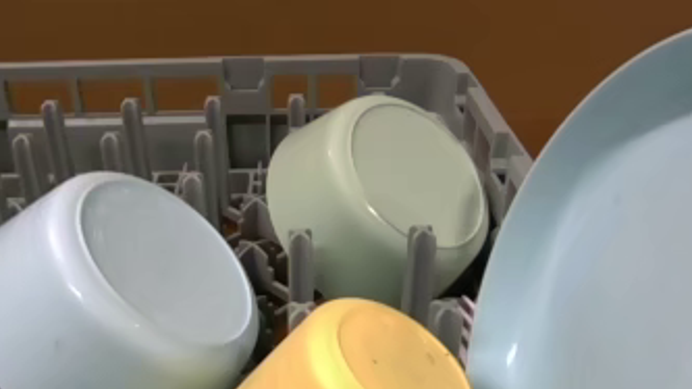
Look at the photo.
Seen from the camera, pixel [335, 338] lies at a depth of 183mm.
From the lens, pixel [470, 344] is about 278mm away.
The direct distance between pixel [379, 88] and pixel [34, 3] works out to 304mm.
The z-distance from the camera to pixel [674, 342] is 210mm.
